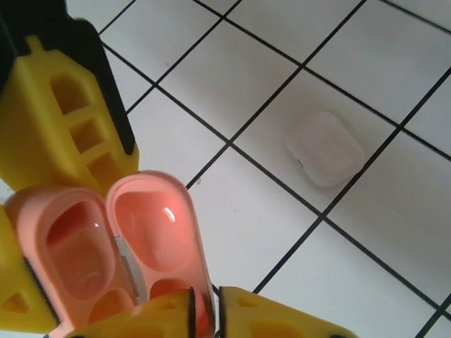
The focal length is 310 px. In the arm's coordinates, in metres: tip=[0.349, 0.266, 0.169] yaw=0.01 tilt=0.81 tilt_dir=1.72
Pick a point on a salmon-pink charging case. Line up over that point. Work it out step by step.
Salmon-pink charging case: at (67, 227)
Where the gripper would land: (207, 305)
Error right in the image ~ -0.031 m
Error up in the image ~ 0.019 m
Image right, in the arm's axes = (cos(yaw), sin(yaw)) = (cos(0.01), sin(0.01)) = (1.000, 0.010)
Image up, in the arm's axes = (-sin(yaw), cos(yaw)) = (-0.010, 1.000)
Move = error right * image right + error up * image up = -0.031 * (1.000, 0.010) + 0.019 * (-0.010, 1.000) = (-0.031, 0.019) m
Target = tip + move = (0.349, 0.266) + (-0.031, 0.019) = (0.318, 0.285) m
Distance to move = sqrt((-0.031)**2 + 0.019**2) = 0.036 m
Lined up to begin with (within 0.02 m)? 0.036 >= 0.02, so no
